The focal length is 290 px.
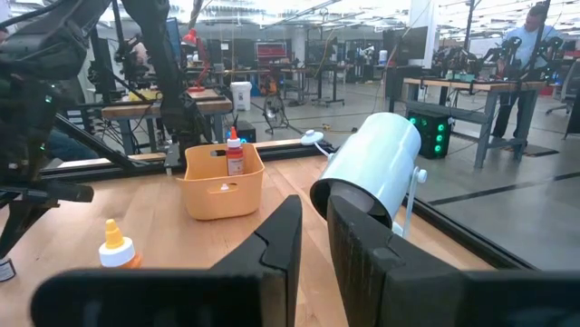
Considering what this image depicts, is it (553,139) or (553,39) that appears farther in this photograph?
(553,139)

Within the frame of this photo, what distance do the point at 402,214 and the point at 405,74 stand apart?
2998 millimetres

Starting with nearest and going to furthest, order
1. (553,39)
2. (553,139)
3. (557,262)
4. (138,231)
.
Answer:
(138,231) < (557,262) < (553,39) < (553,139)

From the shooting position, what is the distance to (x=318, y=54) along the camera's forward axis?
14.478ft

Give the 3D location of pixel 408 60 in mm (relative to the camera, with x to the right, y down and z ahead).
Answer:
(1260, -1071, 3102)

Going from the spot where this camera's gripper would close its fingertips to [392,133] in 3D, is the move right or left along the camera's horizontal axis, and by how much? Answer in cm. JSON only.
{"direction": "right", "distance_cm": 12.5}

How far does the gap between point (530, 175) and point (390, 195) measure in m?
2.982

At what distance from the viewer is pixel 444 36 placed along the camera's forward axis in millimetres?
3382

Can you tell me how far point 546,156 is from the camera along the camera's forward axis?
119.40 inches

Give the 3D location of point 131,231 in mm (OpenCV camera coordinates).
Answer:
(-242, 106, 454)

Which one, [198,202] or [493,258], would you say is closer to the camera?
[493,258]

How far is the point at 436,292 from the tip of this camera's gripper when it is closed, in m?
0.069

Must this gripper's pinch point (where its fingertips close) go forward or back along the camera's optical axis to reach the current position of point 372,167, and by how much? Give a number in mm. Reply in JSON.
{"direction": "forward", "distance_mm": 237}

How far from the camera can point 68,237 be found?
43.7 centimetres

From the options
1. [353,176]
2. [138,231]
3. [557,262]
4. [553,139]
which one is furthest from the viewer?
[553,139]

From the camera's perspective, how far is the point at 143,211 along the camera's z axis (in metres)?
0.514

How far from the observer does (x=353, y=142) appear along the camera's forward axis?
38.8 centimetres

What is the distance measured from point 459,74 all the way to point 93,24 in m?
2.941

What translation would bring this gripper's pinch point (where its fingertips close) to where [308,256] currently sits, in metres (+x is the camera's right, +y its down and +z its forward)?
(0.015, 0.105, 0.277)

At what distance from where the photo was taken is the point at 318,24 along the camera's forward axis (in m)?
4.312

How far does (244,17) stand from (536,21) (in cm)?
336.6

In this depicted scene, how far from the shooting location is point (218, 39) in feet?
13.238

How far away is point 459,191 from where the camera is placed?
231.6 cm

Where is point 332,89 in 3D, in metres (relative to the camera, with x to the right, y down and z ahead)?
(0.686, -1.151, 4.684)

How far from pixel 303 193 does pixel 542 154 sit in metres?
3.630

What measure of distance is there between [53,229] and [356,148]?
0.481 m
